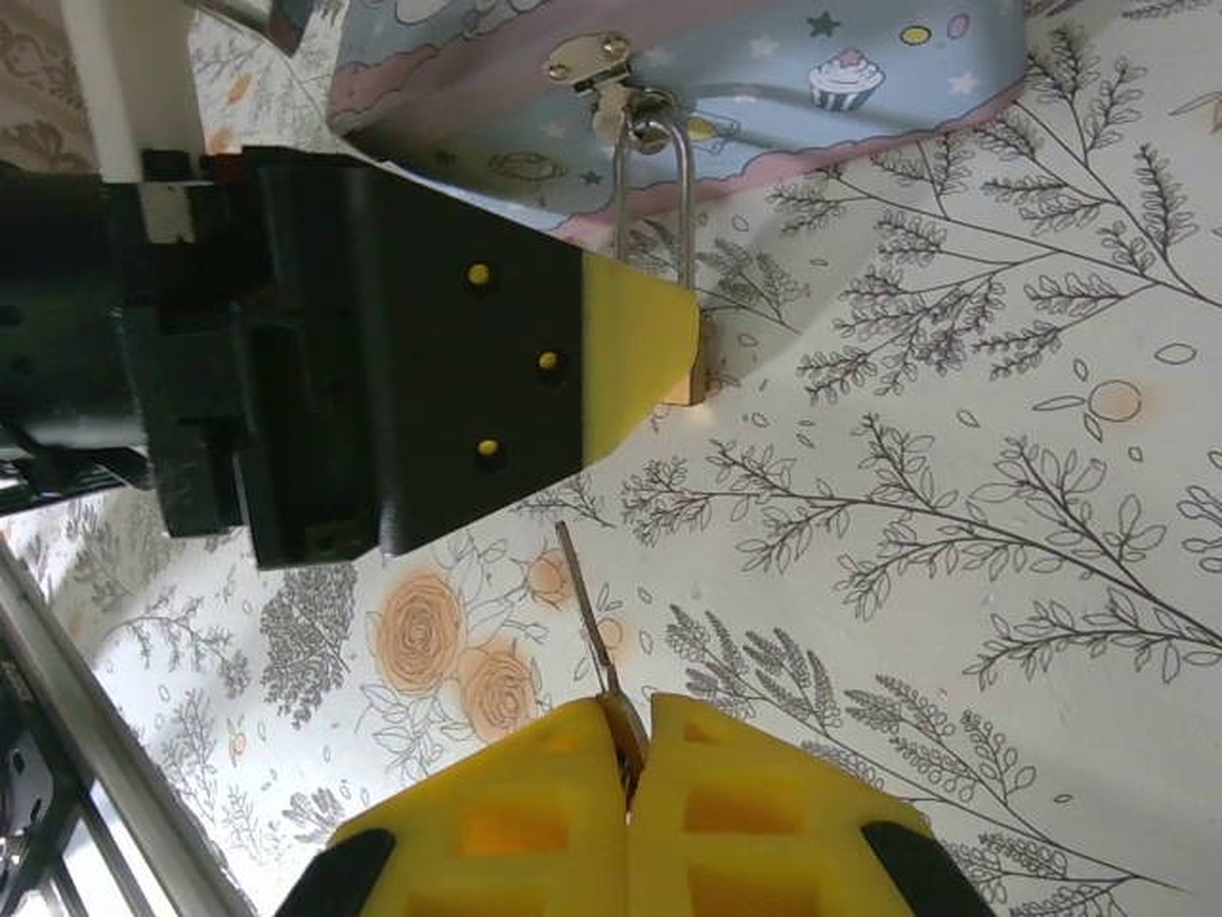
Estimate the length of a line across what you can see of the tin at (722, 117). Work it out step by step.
Real size ≈ 17.4 cm
Endpoints: (329, 117), (988, 117)
Size in the image = 988 - 329 = 659 px
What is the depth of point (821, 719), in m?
0.167
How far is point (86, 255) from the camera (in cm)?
13.0
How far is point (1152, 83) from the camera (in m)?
0.163
